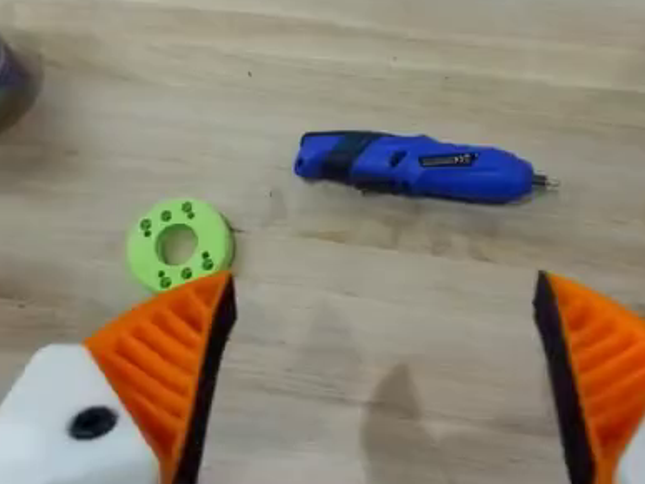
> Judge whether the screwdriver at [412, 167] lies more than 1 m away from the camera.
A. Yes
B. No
B. No
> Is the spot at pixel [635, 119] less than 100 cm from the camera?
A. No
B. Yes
B. Yes
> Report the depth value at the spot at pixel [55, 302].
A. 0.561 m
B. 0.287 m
A. 0.561 m
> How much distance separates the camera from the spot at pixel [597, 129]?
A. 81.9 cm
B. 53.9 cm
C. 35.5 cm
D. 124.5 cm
B. 53.9 cm
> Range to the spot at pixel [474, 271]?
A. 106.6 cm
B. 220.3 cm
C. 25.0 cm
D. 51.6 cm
D. 51.6 cm
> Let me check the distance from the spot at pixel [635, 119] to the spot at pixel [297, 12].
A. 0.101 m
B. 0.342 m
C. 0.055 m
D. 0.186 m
B. 0.342 m
